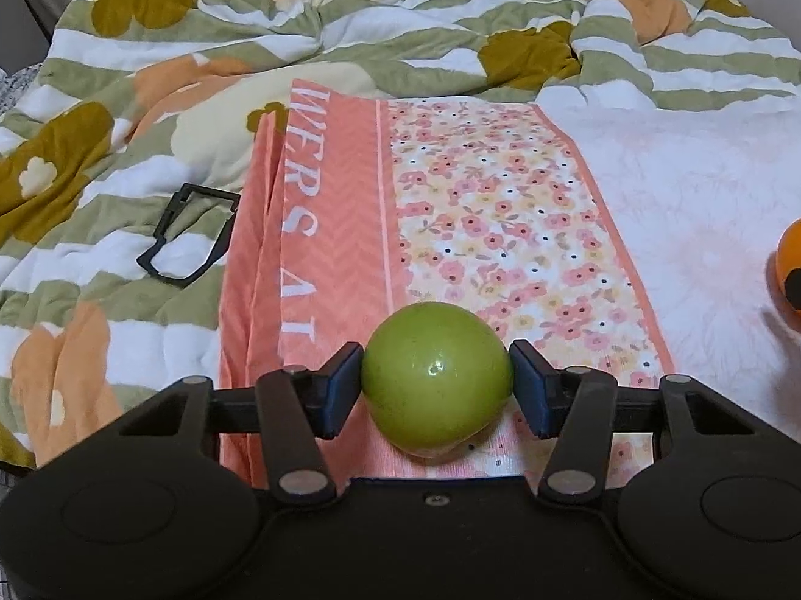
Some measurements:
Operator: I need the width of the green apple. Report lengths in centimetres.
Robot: Approximately 4.8cm.
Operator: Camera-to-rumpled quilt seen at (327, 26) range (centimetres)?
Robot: The rumpled quilt sits about 71.0cm away.
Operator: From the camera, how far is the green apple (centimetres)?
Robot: About 12.6cm.
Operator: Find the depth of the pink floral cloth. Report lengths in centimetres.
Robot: Depth: 22.8cm.
